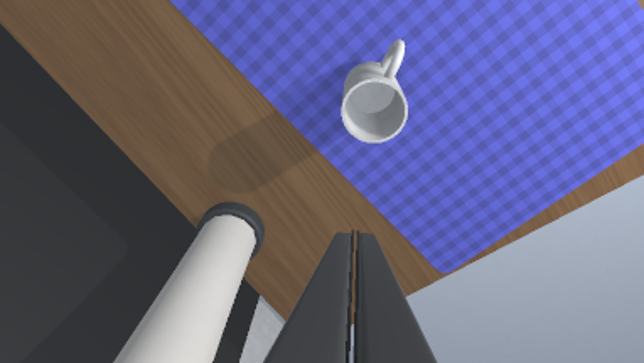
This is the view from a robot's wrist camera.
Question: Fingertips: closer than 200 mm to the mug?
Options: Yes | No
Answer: No

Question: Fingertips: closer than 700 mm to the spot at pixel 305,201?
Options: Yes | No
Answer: Yes

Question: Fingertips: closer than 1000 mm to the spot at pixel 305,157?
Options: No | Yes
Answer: Yes

